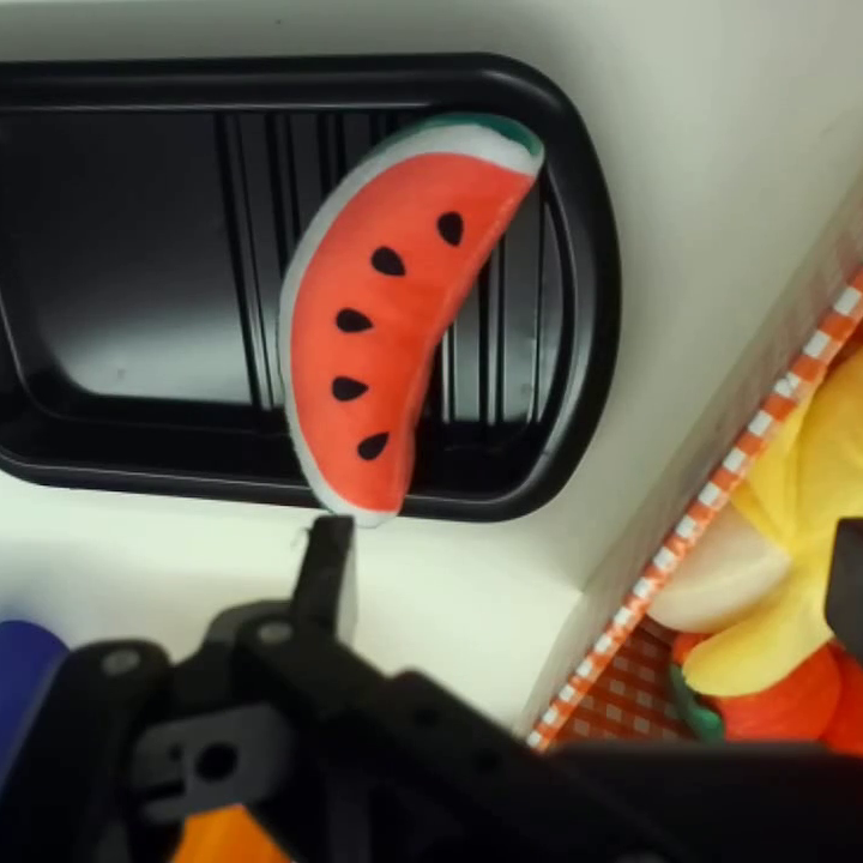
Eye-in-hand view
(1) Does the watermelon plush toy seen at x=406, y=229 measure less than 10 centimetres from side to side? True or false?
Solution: true
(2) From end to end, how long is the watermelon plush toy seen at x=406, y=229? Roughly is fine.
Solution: 12 centimetres
